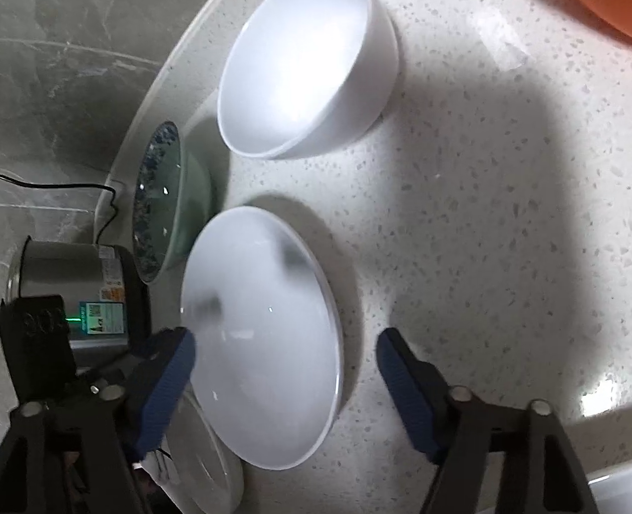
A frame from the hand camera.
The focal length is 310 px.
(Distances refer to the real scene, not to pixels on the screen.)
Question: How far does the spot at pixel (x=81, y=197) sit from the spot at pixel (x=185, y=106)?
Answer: 351 mm

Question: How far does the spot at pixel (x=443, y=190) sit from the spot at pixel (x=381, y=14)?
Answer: 76 mm

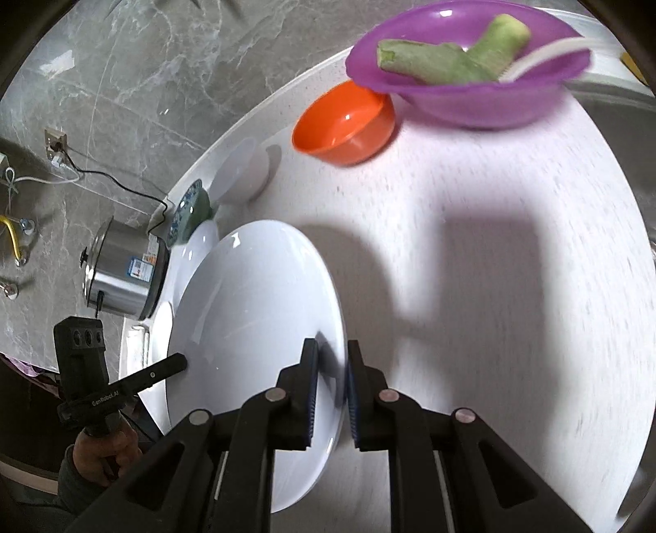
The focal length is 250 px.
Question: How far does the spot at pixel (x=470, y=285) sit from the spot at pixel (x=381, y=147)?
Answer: 154 mm

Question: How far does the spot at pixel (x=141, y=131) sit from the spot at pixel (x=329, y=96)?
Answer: 401 mm

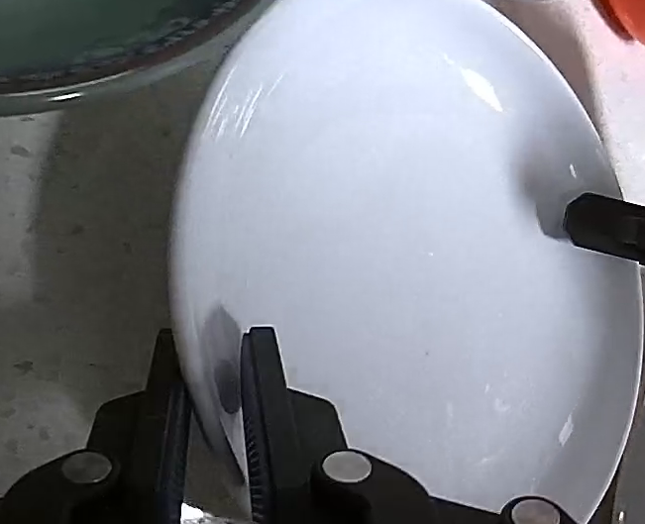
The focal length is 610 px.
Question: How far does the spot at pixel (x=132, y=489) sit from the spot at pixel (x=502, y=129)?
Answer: 183 mm

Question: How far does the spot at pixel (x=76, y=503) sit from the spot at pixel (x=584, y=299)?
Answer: 202 mm

